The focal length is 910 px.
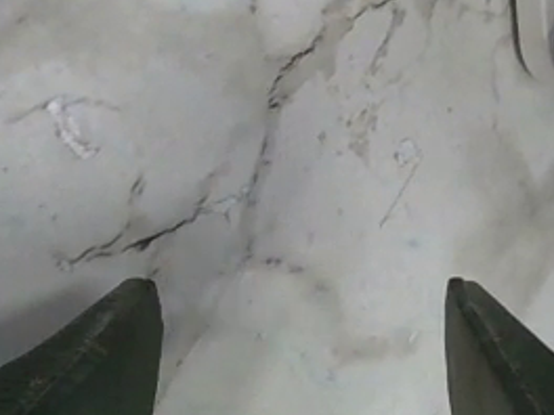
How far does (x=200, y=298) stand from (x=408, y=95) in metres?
0.065

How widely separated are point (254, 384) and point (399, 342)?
4.0 cm

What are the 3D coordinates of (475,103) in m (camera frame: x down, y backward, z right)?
(-0.025, -0.213, 0.047)

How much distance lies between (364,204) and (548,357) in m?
0.093

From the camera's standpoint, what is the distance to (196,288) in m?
0.173

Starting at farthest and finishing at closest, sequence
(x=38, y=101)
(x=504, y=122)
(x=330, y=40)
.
(x=504, y=122)
(x=330, y=40)
(x=38, y=101)

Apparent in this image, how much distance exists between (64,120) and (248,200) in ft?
0.134

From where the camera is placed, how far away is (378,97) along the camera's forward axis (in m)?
0.193

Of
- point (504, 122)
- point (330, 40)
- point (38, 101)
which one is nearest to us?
point (38, 101)

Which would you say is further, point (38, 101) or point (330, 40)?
point (330, 40)

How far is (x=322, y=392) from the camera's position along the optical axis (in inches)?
7.74

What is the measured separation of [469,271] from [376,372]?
36mm

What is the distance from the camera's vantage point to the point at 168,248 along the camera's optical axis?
0.168 m

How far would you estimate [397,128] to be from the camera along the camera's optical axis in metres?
0.198

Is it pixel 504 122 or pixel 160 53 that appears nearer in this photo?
pixel 160 53

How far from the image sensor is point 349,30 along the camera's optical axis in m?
0.186

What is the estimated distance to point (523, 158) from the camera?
0.744 ft

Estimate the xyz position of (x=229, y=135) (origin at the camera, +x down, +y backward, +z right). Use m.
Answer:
(-0.014, -0.172, -0.009)

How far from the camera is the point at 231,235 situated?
17.6 centimetres

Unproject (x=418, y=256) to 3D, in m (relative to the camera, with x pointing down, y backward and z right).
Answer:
(0.011, -0.208, 0.033)

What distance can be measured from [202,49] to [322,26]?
2.9 cm

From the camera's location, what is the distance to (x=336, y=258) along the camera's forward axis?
193mm
